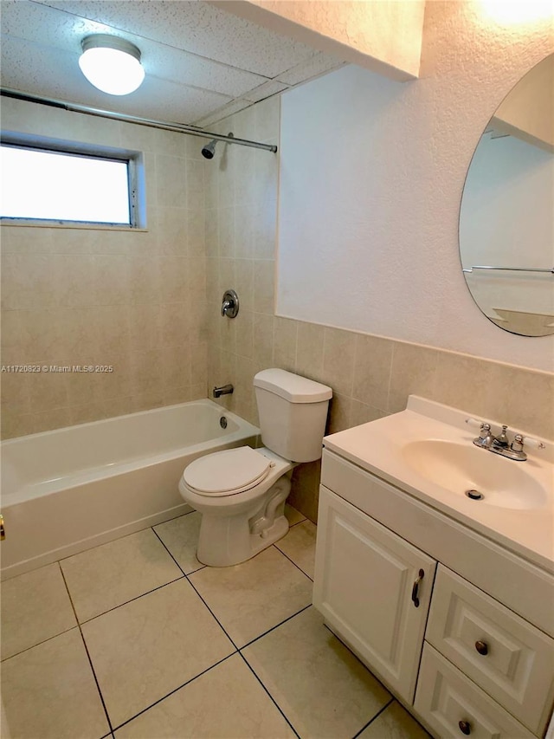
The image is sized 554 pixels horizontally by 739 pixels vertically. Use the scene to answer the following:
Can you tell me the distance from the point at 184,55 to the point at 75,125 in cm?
92

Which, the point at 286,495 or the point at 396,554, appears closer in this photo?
the point at 396,554

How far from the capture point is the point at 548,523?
2.95ft

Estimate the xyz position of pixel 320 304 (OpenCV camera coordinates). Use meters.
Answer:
(0.21, -0.31, 1.91)

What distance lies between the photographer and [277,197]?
206 cm

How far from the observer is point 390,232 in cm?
155

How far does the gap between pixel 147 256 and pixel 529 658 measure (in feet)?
8.34

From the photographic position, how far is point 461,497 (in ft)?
3.30

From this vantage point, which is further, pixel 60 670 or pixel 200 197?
pixel 200 197

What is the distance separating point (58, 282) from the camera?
7.52ft

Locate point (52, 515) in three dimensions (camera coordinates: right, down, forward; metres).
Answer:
(-1.03, 0.67, 1.84)

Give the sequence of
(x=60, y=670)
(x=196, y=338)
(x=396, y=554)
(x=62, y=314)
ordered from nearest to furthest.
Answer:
(x=396, y=554) → (x=60, y=670) → (x=62, y=314) → (x=196, y=338)

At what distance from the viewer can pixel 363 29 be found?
118 cm

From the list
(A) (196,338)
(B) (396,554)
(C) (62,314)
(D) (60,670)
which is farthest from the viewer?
(A) (196,338)

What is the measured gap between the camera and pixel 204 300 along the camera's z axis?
2.83 metres

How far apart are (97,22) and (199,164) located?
3.97 feet

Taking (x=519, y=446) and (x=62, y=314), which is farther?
(x=62, y=314)

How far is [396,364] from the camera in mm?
1592

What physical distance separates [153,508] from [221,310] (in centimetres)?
127

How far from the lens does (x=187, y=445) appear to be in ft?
9.34

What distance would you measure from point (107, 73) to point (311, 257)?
1.08m

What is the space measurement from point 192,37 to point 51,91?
1007 millimetres

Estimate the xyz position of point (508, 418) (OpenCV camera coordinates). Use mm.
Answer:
(738, 157, 1279)
